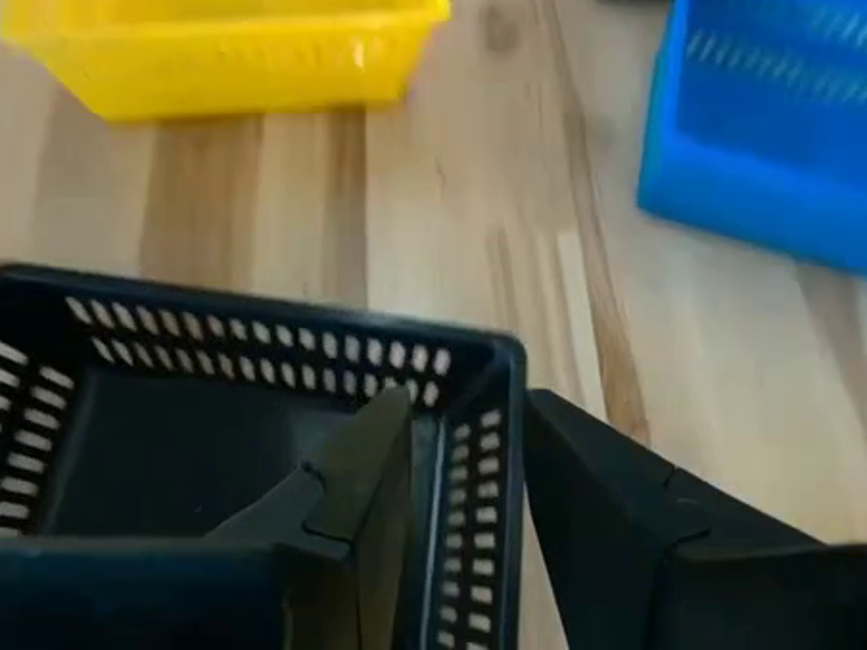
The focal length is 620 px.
Prompt: how far is the yellow basket at <171, 37> off the gripper centerline, left or right in cm? Reply in plain English.
Response: Close to 9.6 centimeters to the left.

Prompt: How far is it from the fingertips to the blue basket at <835, 152> in cm? Reply in plain English.
Response: Something like 28.8 centimeters.

Prompt: Is the gap between the fingertips and the black basket at <137, 399> smaller than 20 centimeters? Reply YES or NO.
Response: YES

Prompt: Where is the yellow basket at <171, 37> vertically relative to where my hand is pointing, in the wrist camera image in cm? Reply in plain English.
Response: It's 7.1 centimeters up.

Prompt: In gripper-forward terms, how far away is the yellow basket at <171, 37> from the tips in cm? Reply in plain English.
Response: 13.4 centimeters along the approach axis.

